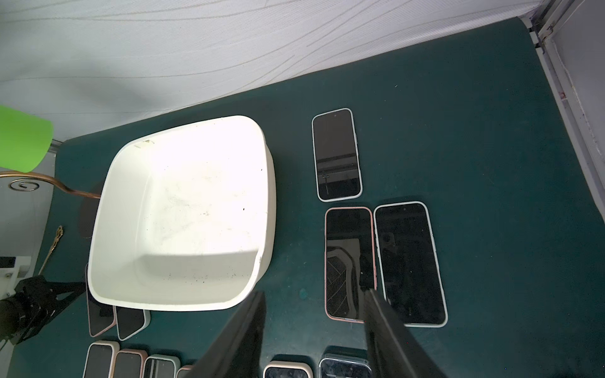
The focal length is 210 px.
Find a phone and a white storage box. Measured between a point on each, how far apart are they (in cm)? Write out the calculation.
Phone: pixel (335, 138), depth ≈ 38.4 cm
White storage box: pixel (181, 248), depth ≈ 42.6 cm
Gap in the image plane ≈ 36.2 cm
Depth gap = 42.6 - 38.4 = 4.2 cm
Total distance = √(gap in the image plane² + depth gap²) = √(36.2² + 4.2²) = 36.4 cm
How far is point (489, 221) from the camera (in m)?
0.290
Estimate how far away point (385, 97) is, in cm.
38.3
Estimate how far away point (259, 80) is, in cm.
46.8
